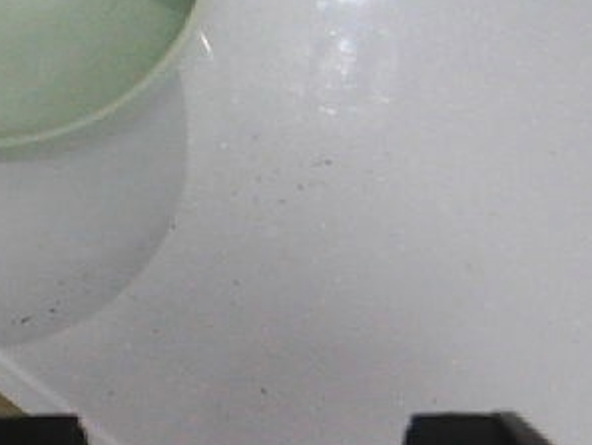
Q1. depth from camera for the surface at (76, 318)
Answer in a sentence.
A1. Looking through the camera, the surface at (76, 318) is about 0.315 metres away.

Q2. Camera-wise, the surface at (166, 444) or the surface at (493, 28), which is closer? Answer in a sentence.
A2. Comparing how far the surface at (166, 444) and the surface at (493, 28) are from the camera, the nearer is the surface at (166, 444).

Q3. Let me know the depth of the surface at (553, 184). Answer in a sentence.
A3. In camera coordinates, the surface at (553, 184) has a depth of 0.342 metres.

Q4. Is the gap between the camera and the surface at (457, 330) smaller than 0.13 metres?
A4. No

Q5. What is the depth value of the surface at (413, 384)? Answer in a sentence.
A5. The z-distance from the camera to the surface at (413, 384) is 0.317 metres.

